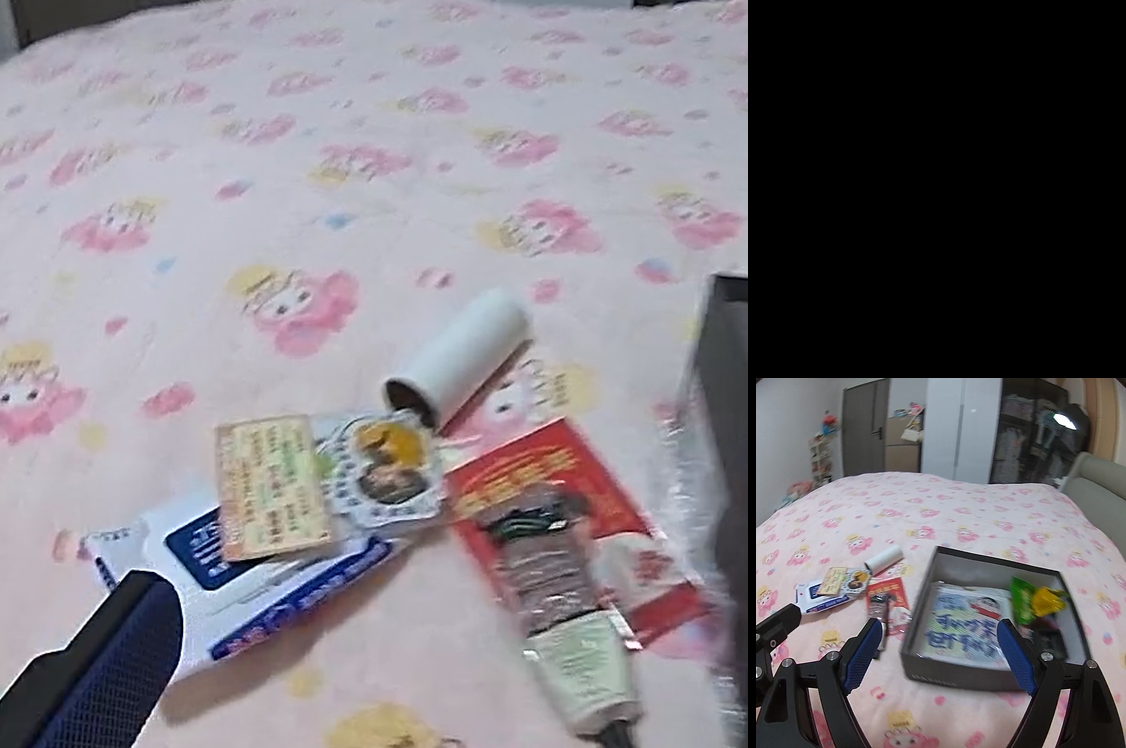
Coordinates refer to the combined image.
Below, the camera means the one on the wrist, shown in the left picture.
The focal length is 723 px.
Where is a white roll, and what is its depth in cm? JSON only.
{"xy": [466, 359], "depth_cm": 42.1}
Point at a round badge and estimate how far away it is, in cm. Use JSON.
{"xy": [384, 471], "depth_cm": 37.4}
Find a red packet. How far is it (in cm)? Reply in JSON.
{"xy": [568, 477], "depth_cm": 38.3}
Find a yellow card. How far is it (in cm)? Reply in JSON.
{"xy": [273, 489], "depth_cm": 35.4}
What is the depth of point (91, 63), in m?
0.96
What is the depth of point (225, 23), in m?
1.09
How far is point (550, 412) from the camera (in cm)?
42.1
